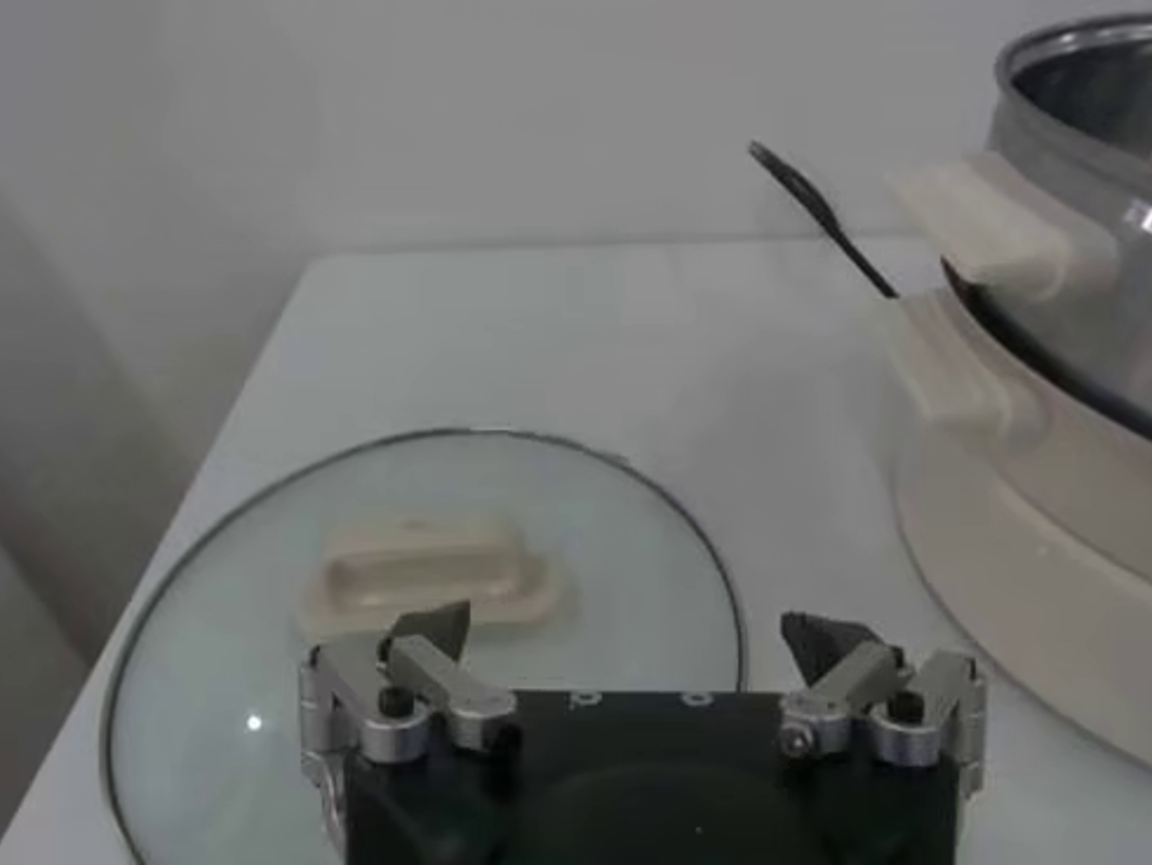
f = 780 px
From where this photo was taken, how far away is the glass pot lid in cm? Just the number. 32.1
